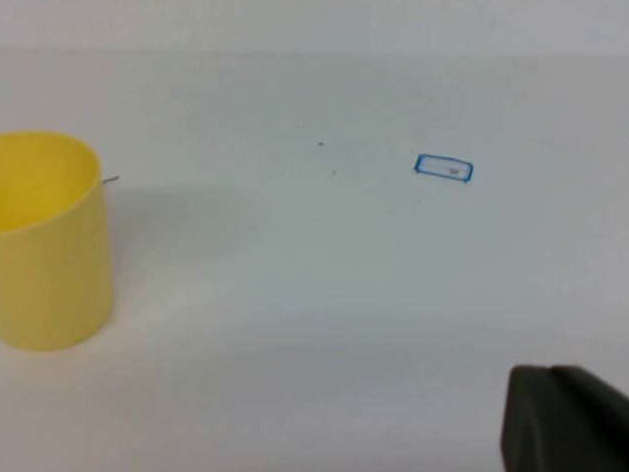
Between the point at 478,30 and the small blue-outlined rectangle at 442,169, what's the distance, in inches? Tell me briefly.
Estimated: 7.3 inches.
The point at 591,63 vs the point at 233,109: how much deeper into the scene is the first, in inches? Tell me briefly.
The gap is 3.0 inches.
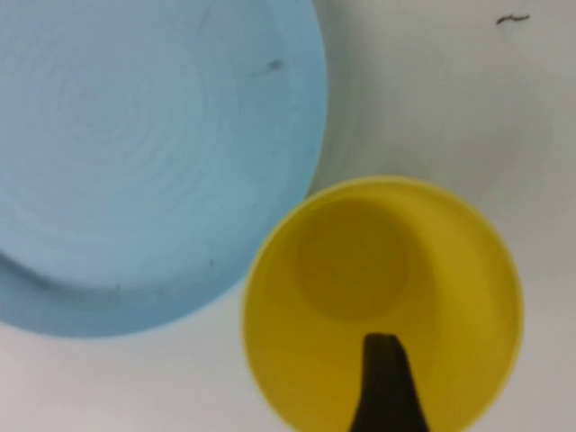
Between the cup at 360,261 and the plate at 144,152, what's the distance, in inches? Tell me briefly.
Estimated: 4.3 inches.
